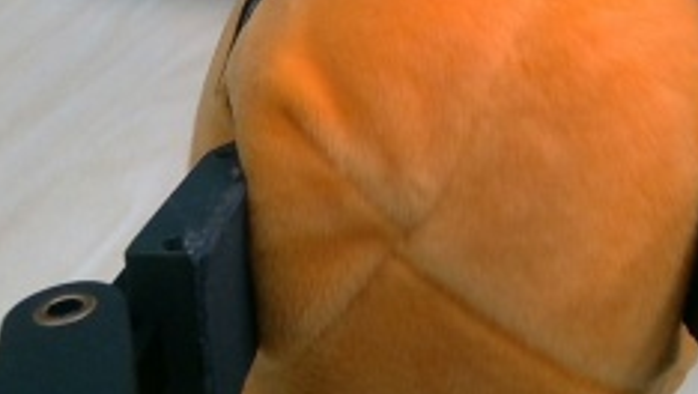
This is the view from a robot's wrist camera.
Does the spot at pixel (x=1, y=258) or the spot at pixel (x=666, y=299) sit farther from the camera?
the spot at pixel (x=1, y=258)

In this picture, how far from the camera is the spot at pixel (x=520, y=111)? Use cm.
7.1 centimetres

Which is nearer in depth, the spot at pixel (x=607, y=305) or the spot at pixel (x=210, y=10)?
the spot at pixel (x=607, y=305)

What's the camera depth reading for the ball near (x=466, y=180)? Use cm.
7.2 centimetres

